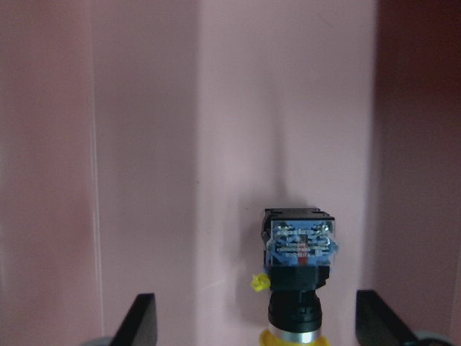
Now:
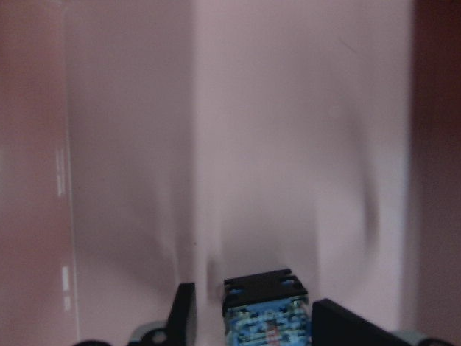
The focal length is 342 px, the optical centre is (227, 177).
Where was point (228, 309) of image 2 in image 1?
moved
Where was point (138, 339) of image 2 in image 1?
on the gripper
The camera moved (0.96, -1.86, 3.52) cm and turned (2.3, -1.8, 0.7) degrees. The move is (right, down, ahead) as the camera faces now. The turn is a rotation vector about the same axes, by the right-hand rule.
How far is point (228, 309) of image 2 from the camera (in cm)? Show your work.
In image 1: it moved, so can't triangulate
Depth ≈ 14.4 cm
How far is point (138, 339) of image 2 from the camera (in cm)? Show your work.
In image 1: it moves with the camera, so can't triangulate
Depth ≈ 11.5 cm
